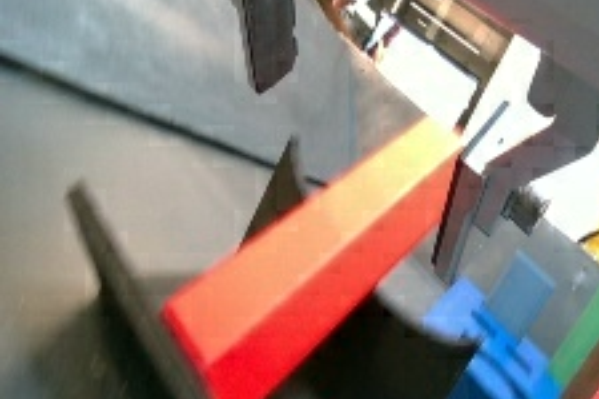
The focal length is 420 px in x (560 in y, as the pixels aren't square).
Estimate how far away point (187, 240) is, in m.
0.243
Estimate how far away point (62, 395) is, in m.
0.129
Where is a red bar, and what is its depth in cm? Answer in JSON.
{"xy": [246, 325], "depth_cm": 12.9}
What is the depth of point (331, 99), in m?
0.619
